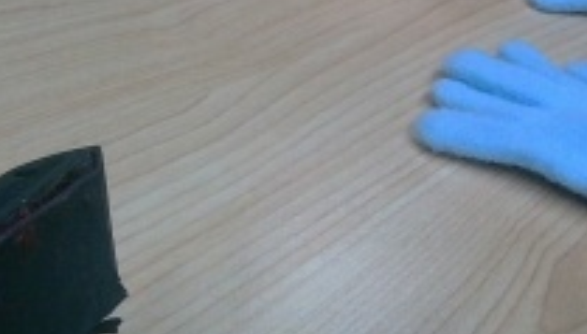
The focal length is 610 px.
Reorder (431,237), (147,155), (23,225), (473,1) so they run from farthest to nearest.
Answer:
(473,1)
(147,155)
(431,237)
(23,225)

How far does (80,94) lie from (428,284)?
131 mm

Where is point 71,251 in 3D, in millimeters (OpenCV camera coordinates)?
(-28, 11, 80)

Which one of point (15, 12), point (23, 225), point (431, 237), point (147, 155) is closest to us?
point (23, 225)

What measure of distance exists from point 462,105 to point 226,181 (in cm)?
8.2

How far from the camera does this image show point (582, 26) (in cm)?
25.9

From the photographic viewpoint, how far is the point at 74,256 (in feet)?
0.263

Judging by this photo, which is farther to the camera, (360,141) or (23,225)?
(360,141)

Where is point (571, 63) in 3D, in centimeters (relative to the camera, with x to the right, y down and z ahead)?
(11.2, -4.2, 23.4)

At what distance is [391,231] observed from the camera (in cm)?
16.7

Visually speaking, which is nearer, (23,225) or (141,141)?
(23,225)

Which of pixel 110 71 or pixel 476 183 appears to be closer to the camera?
pixel 476 183

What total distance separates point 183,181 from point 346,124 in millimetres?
56

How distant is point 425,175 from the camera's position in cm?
18.4

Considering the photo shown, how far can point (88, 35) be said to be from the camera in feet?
0.786

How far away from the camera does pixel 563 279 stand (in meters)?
0.155

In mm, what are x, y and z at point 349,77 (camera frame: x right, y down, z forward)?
(21, -33, 223)

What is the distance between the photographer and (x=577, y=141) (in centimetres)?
17.8

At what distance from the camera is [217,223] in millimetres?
168

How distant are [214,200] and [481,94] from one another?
0.315 feet

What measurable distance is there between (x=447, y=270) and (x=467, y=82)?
8.1cm

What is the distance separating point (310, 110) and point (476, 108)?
0.055 metres

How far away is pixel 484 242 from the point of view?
0.537 ft
